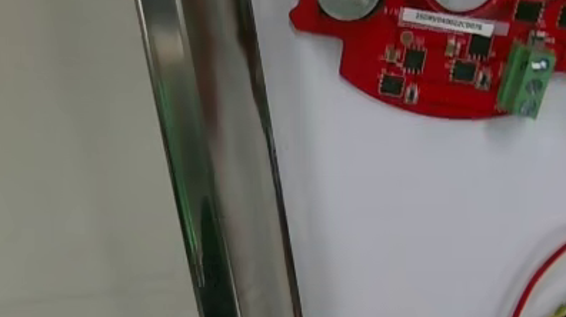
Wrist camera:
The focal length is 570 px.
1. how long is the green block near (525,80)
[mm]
17 millimeters
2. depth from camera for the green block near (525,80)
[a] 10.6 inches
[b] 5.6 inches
b
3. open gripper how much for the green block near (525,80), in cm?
1.1 centimeters
